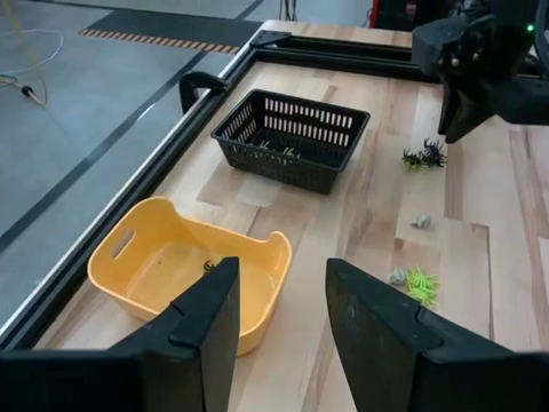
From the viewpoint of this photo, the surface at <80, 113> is 80.1 inches away.
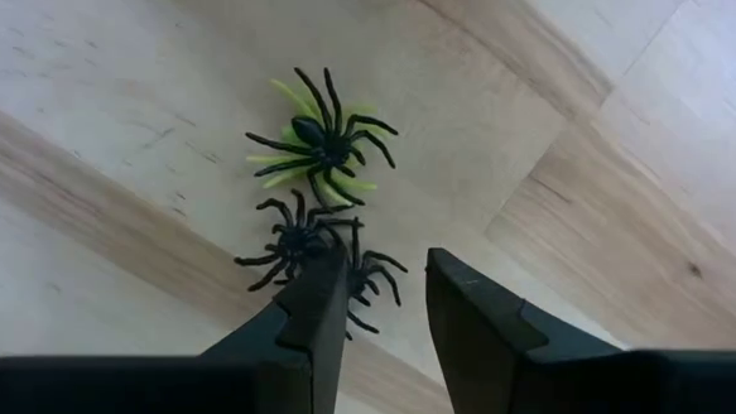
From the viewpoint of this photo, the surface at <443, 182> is 4.4 inches away.
